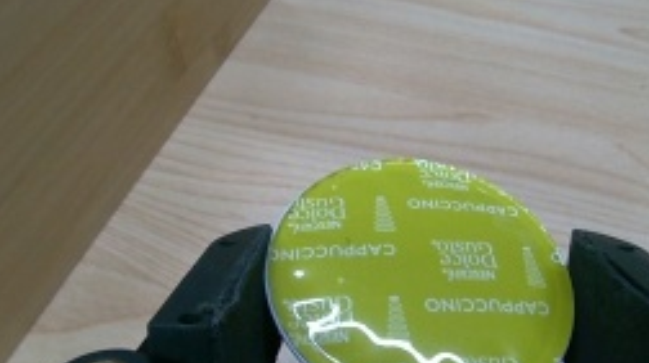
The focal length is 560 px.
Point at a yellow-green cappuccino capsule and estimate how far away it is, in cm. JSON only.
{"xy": [418, 292], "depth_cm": 8.1}
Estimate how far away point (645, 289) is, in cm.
7.5
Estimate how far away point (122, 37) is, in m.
0.162
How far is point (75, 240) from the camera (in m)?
0.165
